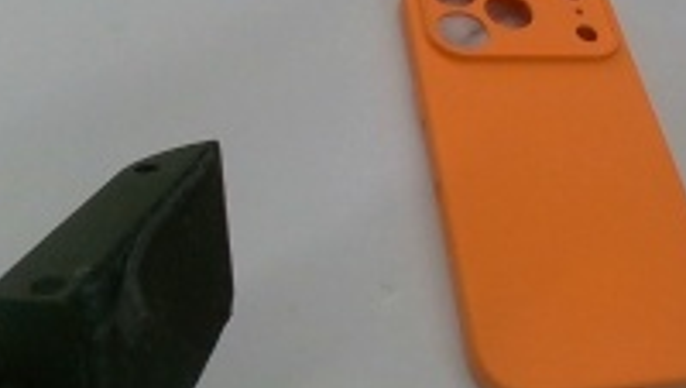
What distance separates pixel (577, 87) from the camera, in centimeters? 23.1 cm
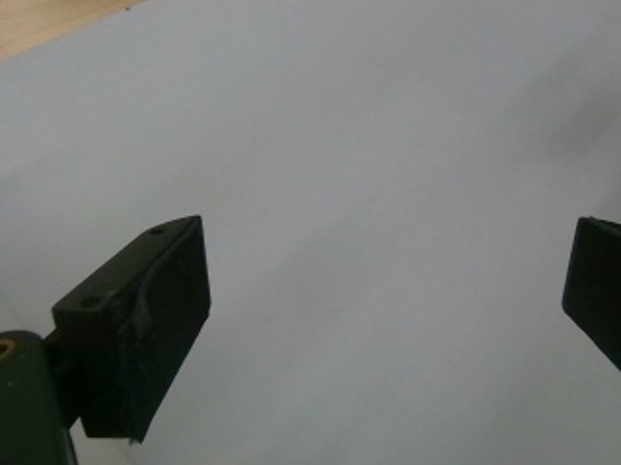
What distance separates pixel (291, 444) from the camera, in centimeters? 18.7 cm
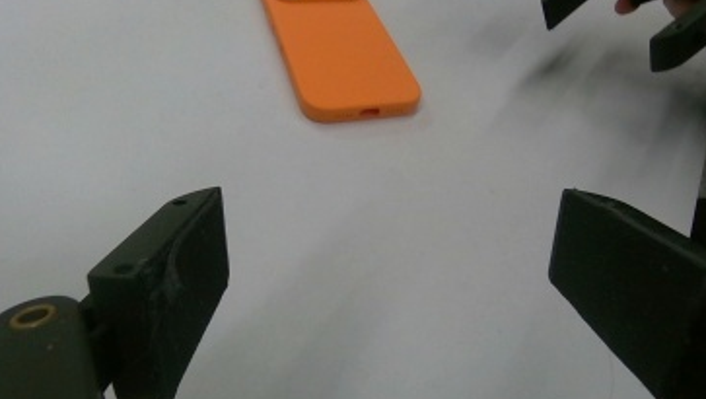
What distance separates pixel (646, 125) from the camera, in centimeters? 29.5 cm
